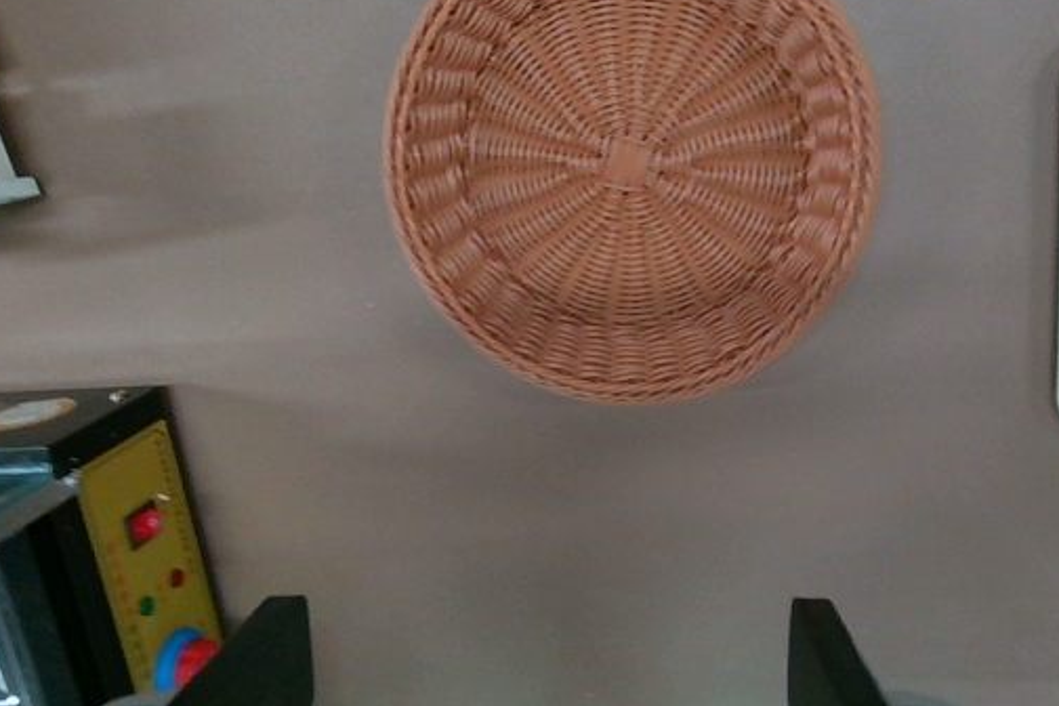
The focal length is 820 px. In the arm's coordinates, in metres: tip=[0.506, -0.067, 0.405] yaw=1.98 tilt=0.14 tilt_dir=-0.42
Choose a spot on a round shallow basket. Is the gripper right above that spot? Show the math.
Round shallow basket: pixel (633, 118)
Where the gripper would land: (657, 274)
Error right in the image: about -0.014 m
Error up in the image: about 0.100 m
Image right, in the arm's axes = (cos(yaw), sin(yaw)) = (cos(1.98), sin(1.98)) = (-0.398, 0.917)
Image up, in the arm's axes = (-sin(yaw), cos(yaw)) = (-0.917, -0.398)
Move = error right * image right + error up * image up = -0.014 * (-0.398, 0.917) + 0.100 * (-0.917, -0.398) = (-0.086, -0.053) m
Target = tip + move = (0.506, -0.067) + (-0.086, -0.053) = (0.420, -0.120) m
Length of the move = sqrt((-0.086)^2 + (-0.053)^2) = 0.101 m
Lined up (within 0.02 m)? 0.101 >= 0.02, so no
